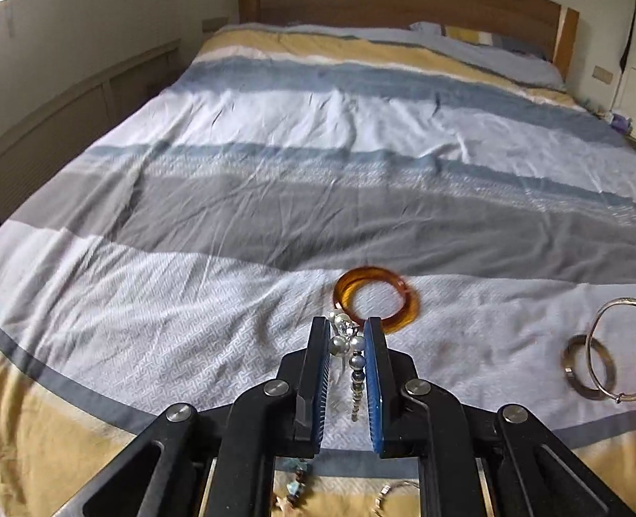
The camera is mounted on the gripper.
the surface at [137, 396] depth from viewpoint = 22.4 cm
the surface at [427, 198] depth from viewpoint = 41.0 cm
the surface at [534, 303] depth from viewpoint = 28.5 cm
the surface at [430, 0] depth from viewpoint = 110.2 cm
